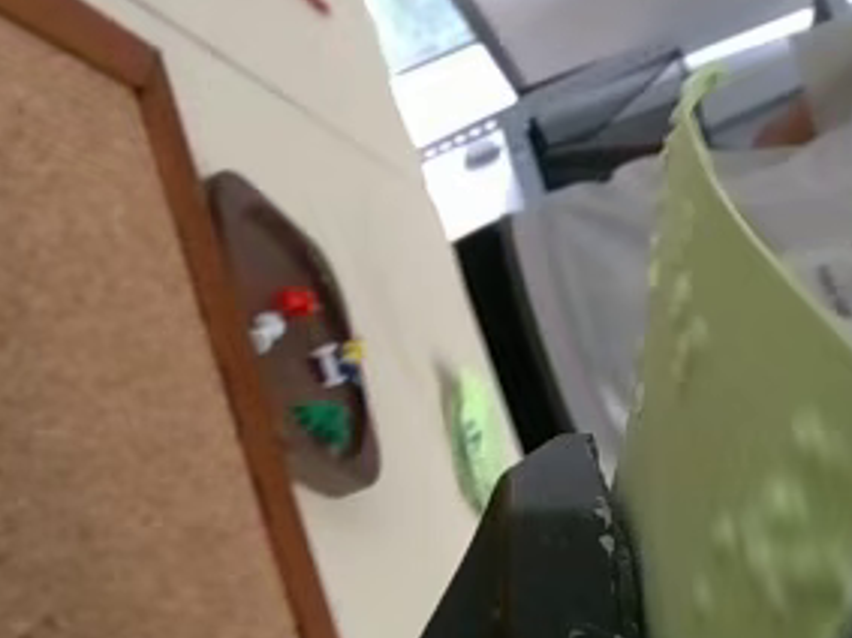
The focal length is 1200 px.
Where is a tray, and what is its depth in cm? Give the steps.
Location: (266, 233)
Endpoints: (249, 181), (353, 492)
Size in pixels = √((353 - 249)² + (492 - 181)²) = 328 px
True size ≈ 9.9 cm
Distance = focal length × true size / size in pixels = 1200 × 9.9 / 328 = 36.2 cm
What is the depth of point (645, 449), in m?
0.076
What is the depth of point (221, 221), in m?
0.331
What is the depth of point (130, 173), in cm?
28.8
